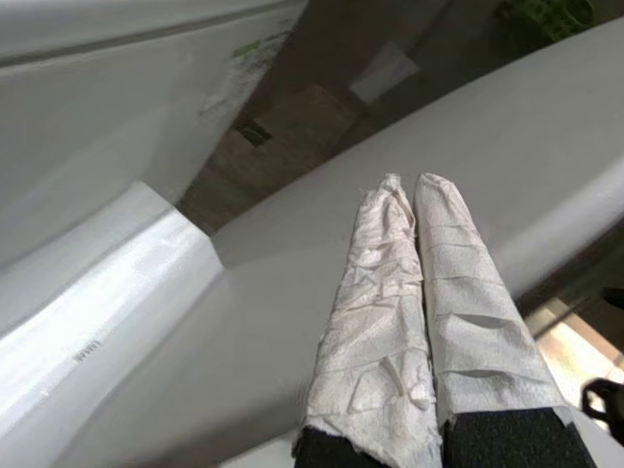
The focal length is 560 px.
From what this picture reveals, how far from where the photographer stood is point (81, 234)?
0.454 m

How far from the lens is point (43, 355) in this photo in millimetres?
441

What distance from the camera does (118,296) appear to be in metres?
0.504

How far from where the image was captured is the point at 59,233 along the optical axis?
1.354ft

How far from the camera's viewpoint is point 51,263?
1.446 feet

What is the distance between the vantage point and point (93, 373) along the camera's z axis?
44.4cm

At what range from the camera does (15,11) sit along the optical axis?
0.210m

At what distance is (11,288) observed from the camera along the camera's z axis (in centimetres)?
40.7
